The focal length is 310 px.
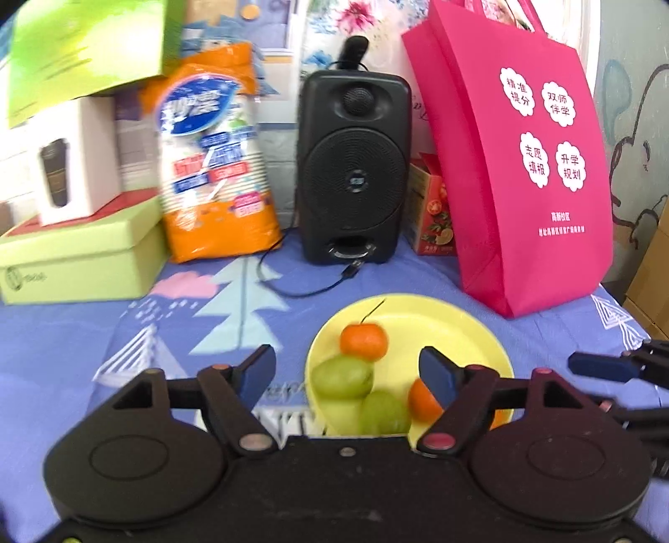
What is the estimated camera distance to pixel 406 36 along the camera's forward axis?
0.335 m

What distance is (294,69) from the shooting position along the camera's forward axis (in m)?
0.348

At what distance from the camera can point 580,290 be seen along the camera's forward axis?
361mm

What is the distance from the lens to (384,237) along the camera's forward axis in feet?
1.232

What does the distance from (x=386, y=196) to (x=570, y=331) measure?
0.947 ft

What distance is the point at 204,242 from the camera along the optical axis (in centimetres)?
34.8

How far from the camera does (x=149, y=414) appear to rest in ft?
0.201

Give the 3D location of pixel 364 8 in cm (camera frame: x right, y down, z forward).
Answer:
(2.5, -36.6, 31.0)

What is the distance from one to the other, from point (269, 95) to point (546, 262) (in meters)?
0.420

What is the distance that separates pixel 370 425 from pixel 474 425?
5.92 inches

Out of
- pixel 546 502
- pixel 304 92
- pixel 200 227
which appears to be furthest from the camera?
pixel 200 227

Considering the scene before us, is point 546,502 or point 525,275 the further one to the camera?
point 525,275

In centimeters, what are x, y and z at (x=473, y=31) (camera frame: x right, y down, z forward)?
(16.3, -31.1, 28.1)

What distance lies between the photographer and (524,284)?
12.09 inches

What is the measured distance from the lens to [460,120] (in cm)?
29.6

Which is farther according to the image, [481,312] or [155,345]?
[481,312]

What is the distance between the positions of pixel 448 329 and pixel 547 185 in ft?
0.756

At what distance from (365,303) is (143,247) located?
25.5 centimetres

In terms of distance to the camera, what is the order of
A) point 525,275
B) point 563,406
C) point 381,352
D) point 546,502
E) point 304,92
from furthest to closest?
point 525,275
point 304,92
point 381,352
point 563,406
point 546,502

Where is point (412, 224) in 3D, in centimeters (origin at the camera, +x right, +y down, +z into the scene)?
(9.2, -7.1, 42.1)

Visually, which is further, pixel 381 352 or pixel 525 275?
pixel 525 275

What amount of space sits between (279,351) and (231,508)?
0.237 m

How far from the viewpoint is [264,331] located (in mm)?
288
